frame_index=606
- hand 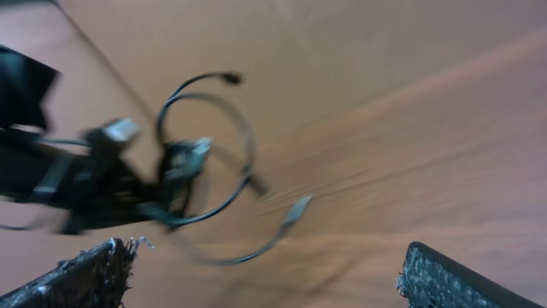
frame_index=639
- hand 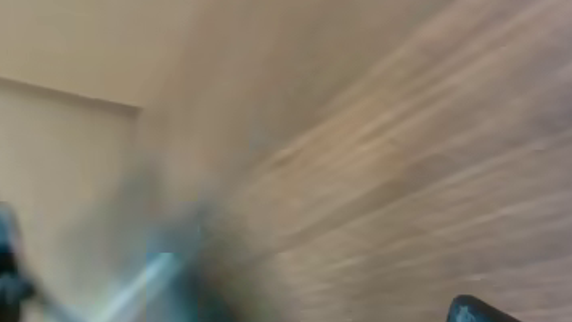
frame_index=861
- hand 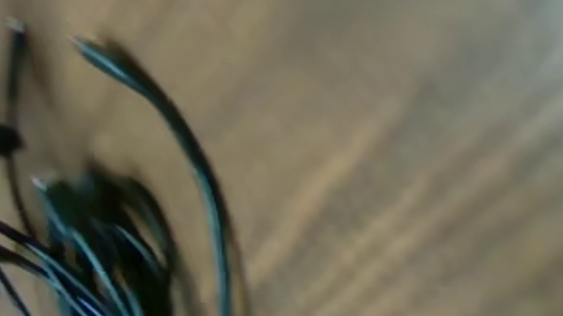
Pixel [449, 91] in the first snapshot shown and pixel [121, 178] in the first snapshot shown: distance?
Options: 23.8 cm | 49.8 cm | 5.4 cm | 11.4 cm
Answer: 49.8 cm
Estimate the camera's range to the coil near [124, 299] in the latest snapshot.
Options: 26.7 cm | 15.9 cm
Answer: 26.7 cm
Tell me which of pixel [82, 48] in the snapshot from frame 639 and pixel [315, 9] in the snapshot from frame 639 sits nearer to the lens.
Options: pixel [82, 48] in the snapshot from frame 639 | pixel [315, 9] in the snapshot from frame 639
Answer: pixel [315, 9] in the snapshot from frame 639
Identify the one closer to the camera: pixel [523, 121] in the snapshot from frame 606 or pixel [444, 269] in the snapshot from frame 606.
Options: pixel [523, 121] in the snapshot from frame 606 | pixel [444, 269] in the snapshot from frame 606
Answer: pixel [444, 269] in the snapshot from frame 606
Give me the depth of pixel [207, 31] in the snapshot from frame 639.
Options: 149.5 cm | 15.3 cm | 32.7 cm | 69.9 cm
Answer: 69.9 cm
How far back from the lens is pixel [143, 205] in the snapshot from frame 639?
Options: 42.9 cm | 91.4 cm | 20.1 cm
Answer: 91.4 cm
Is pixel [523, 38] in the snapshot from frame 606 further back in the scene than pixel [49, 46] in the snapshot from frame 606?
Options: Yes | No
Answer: No
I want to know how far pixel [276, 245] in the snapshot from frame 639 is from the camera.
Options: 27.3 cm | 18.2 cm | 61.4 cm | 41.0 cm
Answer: 41.0 cm
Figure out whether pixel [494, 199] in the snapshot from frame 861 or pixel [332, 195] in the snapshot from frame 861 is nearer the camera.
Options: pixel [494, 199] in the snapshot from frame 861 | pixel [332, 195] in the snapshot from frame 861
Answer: pixel [494, 199] in the snapshot from frame 861
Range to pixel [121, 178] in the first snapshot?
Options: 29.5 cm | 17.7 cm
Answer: 29.5 cm
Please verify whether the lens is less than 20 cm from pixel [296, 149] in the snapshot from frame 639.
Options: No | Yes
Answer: No
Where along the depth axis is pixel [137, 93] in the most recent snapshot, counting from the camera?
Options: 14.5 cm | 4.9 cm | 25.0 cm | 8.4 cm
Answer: 25.0 cm
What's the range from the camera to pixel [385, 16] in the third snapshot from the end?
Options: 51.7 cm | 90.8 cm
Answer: 51.7 cm
